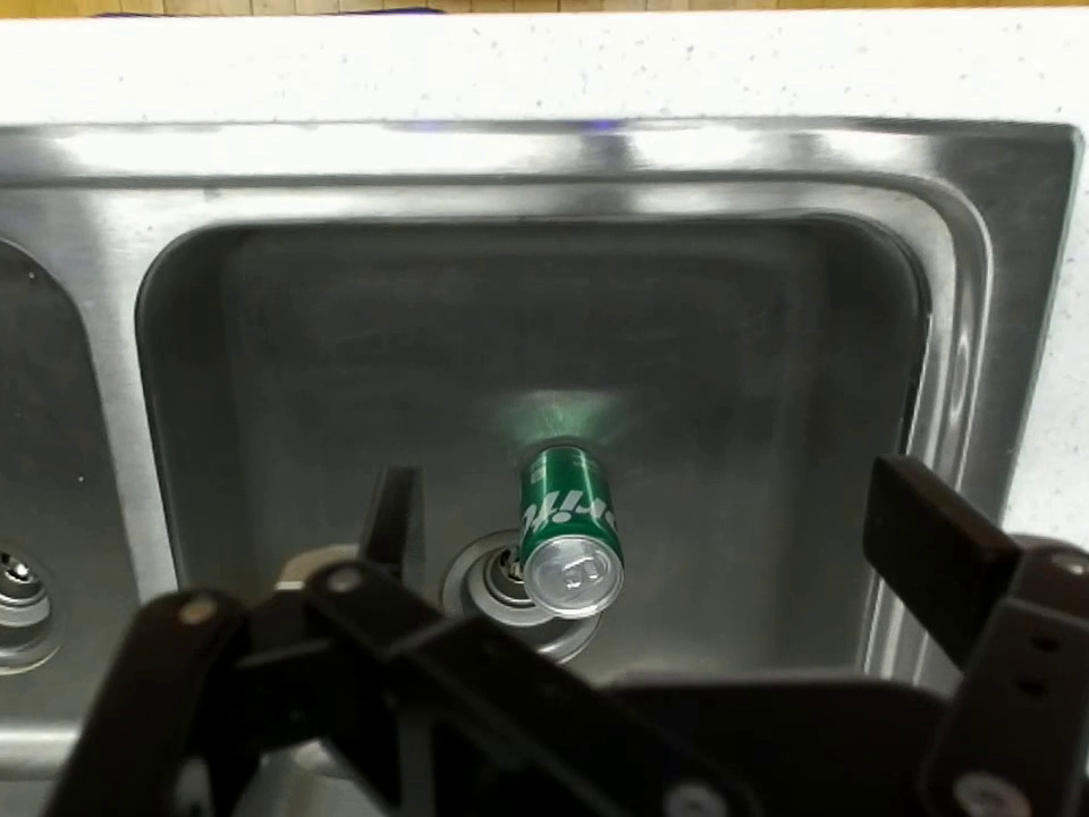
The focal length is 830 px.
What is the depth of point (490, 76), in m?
0.34
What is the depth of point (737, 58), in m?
0.32
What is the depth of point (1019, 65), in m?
0.31
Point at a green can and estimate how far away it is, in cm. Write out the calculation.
Location: (568, 548)
Endpoints: (520, 540), (615, 523)
Apparent span = √((615 − 520)² + (540 − 523)²) = 97 px
Actual span ≈ 5.1 cm
Depth = focal length × actual span / apparent span = 830 × 5.1 / 97 = 43.6 cm
